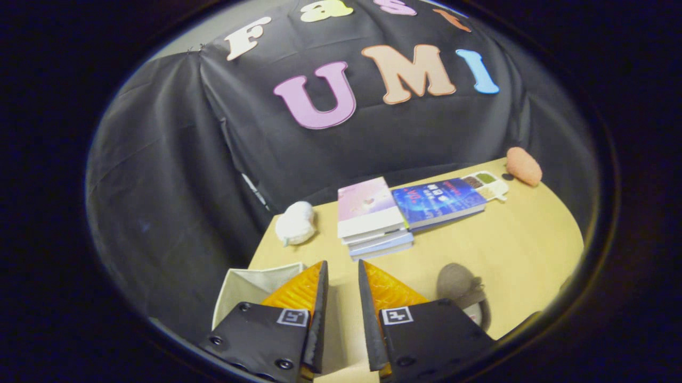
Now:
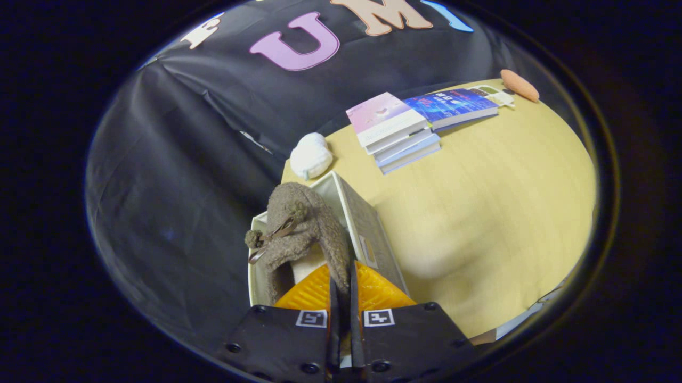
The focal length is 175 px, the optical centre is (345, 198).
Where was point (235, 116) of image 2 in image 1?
[242, 156]
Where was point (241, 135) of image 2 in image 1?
[241, 177]
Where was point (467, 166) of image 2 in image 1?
[429, 267]
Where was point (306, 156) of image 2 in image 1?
[291, 224]
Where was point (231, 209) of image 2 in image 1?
[212, 245]
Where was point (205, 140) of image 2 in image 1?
[208, 172]
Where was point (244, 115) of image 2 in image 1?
[250, 158]
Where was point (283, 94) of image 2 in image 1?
[291, 150]
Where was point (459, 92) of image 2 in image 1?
[452, 183]
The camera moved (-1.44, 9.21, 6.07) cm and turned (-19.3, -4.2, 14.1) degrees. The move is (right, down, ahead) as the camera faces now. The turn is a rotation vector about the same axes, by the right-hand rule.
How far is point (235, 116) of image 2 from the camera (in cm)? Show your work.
Same point in image 1: (242, 156)
Lens distortion: too large to triangulate
Estimated depth ~ 61.8 cm
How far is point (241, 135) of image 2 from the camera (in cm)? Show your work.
Same point in image 1: (241, 177)
Lens distortion: too large to triangulate
Estimated depth ~ 67.2 cm
